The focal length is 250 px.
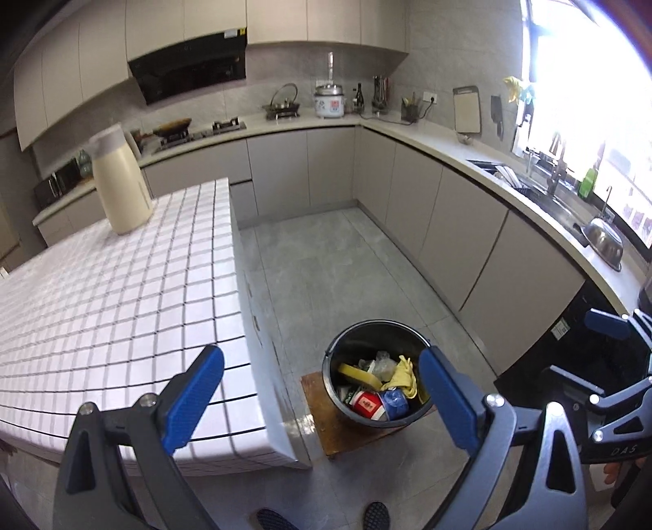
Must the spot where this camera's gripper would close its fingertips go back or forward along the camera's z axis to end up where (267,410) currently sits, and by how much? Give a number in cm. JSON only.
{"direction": "forward", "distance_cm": 12.2}

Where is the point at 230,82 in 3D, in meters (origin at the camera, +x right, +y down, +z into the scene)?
(-0.708, -1.582, 1.458)

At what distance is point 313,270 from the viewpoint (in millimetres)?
1565

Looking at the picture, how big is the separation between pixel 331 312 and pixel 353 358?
0.753m

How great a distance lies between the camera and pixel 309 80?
5.387 feet

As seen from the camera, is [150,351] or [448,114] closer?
[150,351]

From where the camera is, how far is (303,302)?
1.387 metres

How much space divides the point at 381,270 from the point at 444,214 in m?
0.570

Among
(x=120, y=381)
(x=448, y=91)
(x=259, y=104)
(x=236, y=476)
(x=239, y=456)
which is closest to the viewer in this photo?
(x=239, y=456)

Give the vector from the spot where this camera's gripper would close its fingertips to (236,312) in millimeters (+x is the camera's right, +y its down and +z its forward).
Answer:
(-103, 10, 171)

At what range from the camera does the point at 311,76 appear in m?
1.618

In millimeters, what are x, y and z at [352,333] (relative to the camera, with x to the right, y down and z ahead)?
(71, 116, 504)

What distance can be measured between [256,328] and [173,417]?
44.3cm

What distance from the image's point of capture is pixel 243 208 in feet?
5.855

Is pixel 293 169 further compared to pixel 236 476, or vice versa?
pixel 293 169

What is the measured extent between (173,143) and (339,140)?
3.973ft

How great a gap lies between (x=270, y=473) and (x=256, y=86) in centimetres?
251.4

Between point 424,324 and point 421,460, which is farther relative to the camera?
point 424,324

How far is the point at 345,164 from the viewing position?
1.791m

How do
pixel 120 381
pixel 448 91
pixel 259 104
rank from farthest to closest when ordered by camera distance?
pixel 259 104 → pixel 448 91 → pixel 120 381

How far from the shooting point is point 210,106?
1548mm

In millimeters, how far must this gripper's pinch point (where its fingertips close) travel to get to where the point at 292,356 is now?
1084

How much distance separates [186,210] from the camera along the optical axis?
1.663 feet

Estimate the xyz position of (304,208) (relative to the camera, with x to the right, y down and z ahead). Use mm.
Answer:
(-115, -565, 1964)

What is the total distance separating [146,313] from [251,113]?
6.735 feet

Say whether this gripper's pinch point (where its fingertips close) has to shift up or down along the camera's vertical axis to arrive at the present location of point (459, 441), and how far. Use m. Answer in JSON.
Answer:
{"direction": "down", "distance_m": 0.022}

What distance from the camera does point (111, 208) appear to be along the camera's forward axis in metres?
0.405
